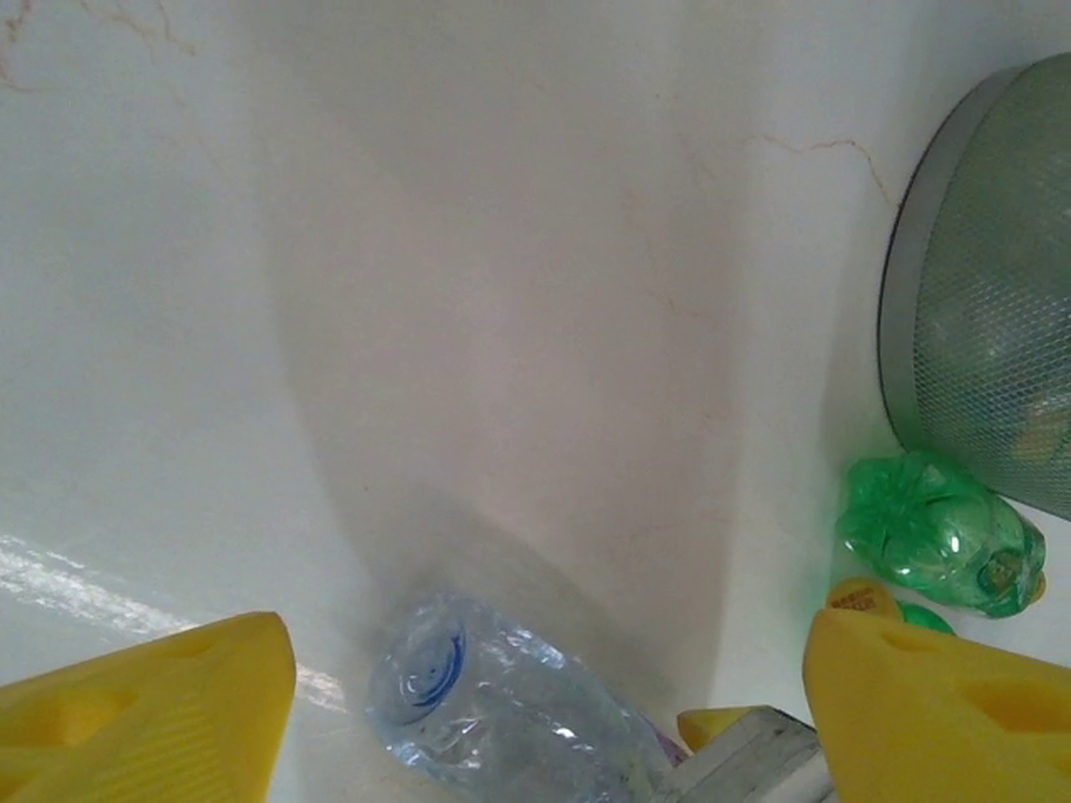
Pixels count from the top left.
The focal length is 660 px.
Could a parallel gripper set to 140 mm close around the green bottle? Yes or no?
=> Yes
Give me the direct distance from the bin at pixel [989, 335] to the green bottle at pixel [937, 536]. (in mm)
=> 86
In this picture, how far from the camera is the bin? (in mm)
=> 262
